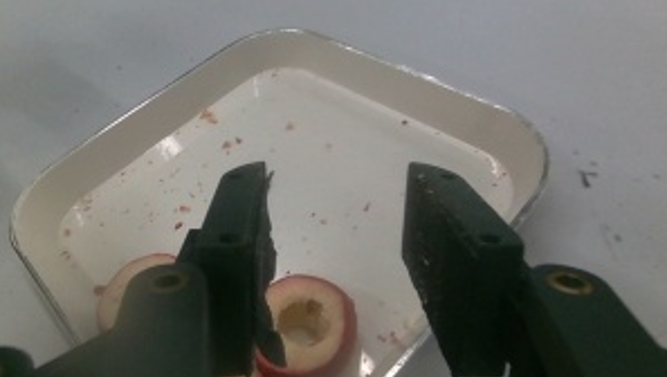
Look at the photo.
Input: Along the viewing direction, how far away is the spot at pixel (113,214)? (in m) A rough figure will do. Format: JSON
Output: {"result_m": 0.18}
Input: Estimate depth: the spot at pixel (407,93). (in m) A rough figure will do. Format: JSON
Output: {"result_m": 0.20}
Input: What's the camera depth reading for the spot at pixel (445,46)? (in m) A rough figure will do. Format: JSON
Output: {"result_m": 0.23}
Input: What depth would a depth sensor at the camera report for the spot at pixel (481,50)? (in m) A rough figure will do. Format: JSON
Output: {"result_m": 0.23}
